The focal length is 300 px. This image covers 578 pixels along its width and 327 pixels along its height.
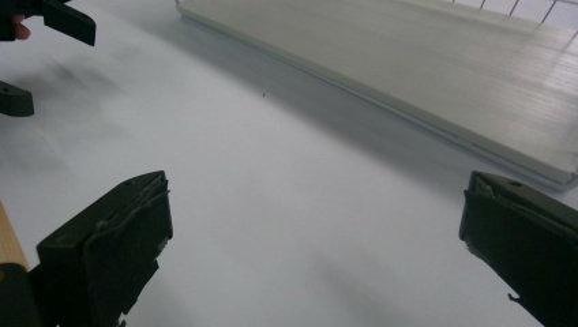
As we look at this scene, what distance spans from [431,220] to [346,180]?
0.06 meters

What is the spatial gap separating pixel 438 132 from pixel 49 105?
1.097 ft

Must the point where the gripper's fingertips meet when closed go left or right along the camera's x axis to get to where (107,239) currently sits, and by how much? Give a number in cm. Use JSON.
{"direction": "left", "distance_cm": 4.6}

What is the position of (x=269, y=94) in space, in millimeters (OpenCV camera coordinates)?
(-16, -58, 252)

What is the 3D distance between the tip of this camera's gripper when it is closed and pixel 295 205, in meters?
0.08

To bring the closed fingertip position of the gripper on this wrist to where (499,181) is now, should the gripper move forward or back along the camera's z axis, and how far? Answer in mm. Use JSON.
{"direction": "back", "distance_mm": 34}

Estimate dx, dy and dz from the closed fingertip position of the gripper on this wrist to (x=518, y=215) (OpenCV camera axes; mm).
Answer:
(45, 6, -43)

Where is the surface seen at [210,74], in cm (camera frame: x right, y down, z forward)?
(-7.3, -8.4, 27.8)

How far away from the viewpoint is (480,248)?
0.268ft

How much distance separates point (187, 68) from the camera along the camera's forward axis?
288 mm

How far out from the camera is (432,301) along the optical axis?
0.15 metres

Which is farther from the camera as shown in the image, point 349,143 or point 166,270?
point 349,143

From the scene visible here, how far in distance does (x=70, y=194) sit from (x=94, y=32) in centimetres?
14.5

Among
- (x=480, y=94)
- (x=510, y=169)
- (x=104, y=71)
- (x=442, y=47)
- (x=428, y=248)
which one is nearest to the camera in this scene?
(x=428, y=248)

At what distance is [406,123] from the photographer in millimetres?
217

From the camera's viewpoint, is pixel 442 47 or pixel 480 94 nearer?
pixel 480 94

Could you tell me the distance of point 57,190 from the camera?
0.21m

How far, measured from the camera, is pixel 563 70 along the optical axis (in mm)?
212

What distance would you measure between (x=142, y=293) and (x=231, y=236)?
0.183ft

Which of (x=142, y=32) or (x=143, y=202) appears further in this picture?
(x=142, y=32)

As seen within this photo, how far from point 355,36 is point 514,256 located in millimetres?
236

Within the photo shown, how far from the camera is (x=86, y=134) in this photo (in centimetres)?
24.6

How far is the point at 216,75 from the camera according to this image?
0.28 metres

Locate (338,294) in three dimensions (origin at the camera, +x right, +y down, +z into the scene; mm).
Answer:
(26, 69, 154)

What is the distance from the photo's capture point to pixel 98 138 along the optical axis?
24.2 cm

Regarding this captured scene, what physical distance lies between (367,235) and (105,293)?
139 mm

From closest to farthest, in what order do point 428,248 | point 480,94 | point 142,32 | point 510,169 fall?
point 428,248
point 510,169
point 480,94
point 142,32
